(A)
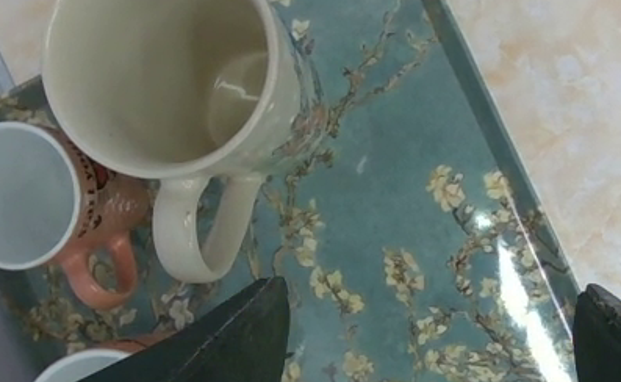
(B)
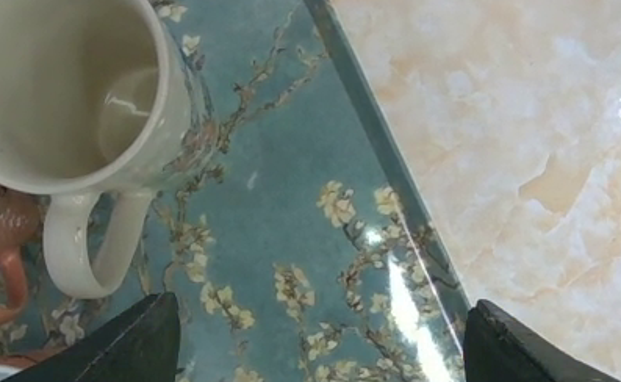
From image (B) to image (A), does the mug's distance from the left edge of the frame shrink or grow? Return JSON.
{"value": "grow"}
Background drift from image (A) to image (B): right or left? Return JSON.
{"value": "left"}
